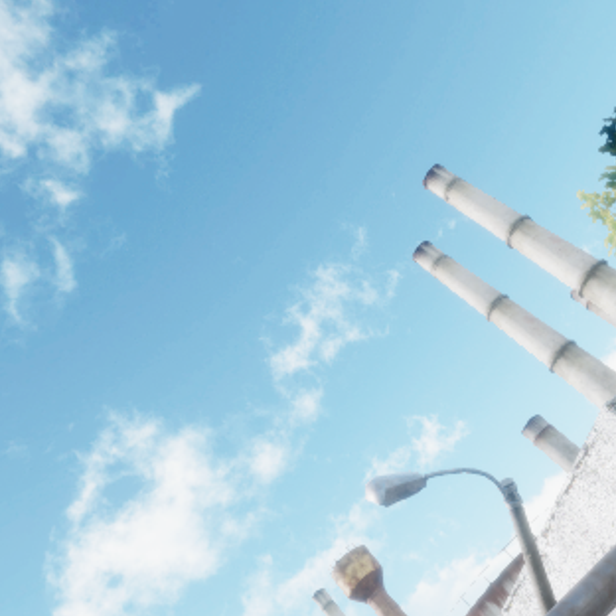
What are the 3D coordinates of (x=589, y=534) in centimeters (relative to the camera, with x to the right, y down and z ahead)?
(817, 648, 1712)

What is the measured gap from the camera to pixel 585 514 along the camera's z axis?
55.6 ft

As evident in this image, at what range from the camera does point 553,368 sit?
1660 inches

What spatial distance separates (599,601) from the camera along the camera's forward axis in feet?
30.5

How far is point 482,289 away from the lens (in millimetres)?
46531

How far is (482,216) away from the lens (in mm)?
42751

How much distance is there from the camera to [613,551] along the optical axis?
9.94m

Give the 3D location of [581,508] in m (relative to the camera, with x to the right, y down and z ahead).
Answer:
(7.87, 5.69, 17.00)

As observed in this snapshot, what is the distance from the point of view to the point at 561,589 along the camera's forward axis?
19.2m

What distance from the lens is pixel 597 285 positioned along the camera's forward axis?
36.6 metres

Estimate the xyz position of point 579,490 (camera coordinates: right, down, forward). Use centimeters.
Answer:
(772, 512, 1679)

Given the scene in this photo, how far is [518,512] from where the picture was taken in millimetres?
10161
